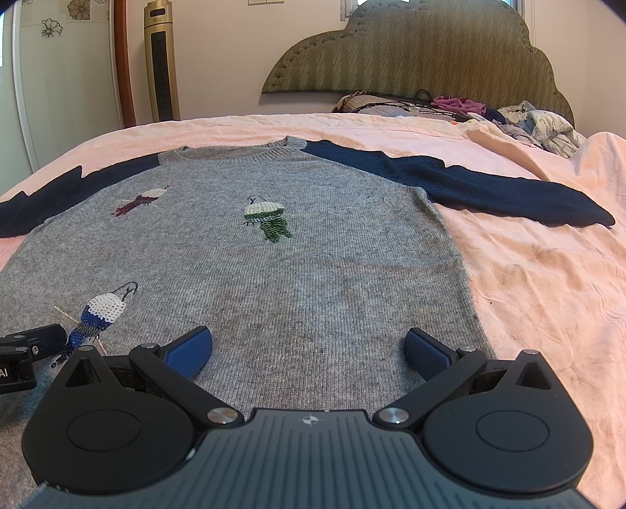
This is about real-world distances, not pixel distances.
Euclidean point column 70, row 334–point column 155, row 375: 4.5 in
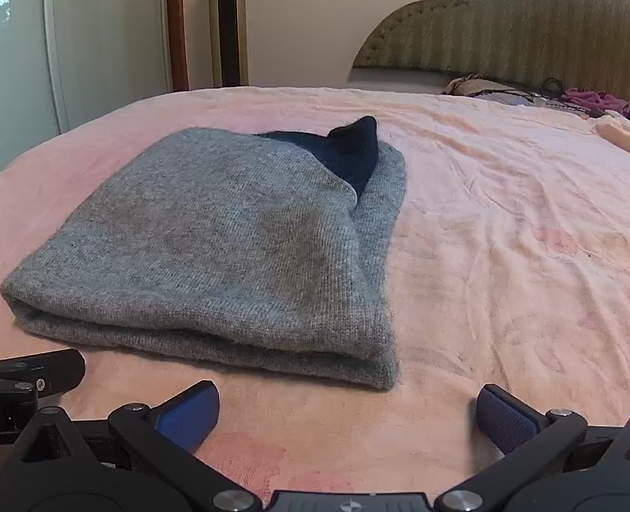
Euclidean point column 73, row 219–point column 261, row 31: 56.5 in
